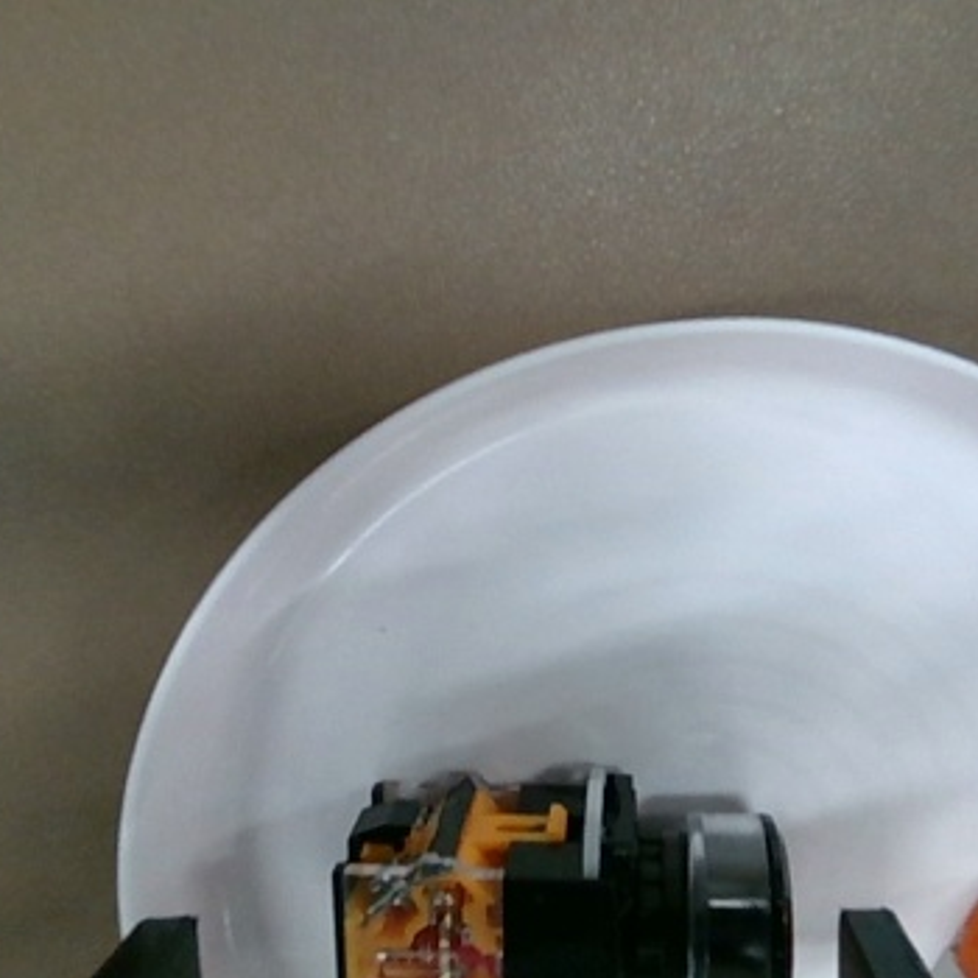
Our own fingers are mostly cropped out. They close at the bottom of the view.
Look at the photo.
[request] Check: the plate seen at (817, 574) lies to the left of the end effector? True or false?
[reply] false
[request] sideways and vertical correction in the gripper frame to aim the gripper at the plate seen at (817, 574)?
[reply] 47 mm to the right / 53 mm up
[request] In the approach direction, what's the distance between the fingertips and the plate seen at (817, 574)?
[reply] 14 mm
